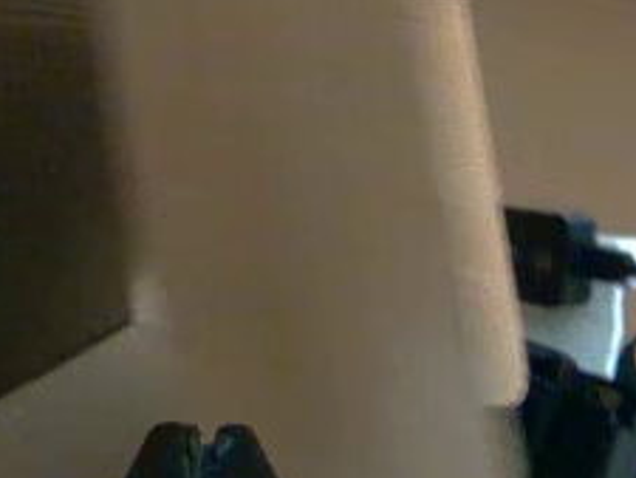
### is the point at (12, 151) behind the point at (35, 315) depth-wise
Answer in JSON.
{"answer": false}

### How much distance separates the camera from the point at (63, 83)? In inches, please. Answer in JSON.
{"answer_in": 8.4}

### For this photo, is the point at (476, 26) or the point at (57, 224) closer to the camera? Answer in JSON.
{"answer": "point at (57, 224)"}

### please estimate depth for the point at (600, 275)
In inches, please. Answer in JSON.
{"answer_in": 17.1}

### Depth to the point at (518, 182), please. In inches, please. Answer in JSON.
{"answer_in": 37.6}

### Report the point-to-point distance between the point at (600, 275) and the point at (476, 26). In inches, please. Answer in JSON.
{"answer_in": 22.4}

### Tell me how far it is between the point at (35, 315) and the point at (57, 224). In inches, please. Answer in JSON.
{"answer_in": 1.0}

